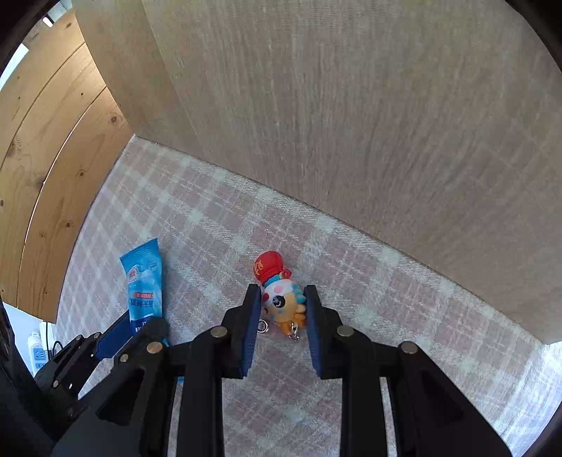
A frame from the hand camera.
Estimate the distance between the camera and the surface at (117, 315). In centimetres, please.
14.9

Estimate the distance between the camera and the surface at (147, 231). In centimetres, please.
16.4

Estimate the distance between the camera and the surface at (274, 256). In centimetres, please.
12.4

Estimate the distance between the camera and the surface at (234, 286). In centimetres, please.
13.2

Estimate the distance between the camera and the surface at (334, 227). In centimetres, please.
12.8

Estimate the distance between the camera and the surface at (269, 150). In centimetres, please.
10.7

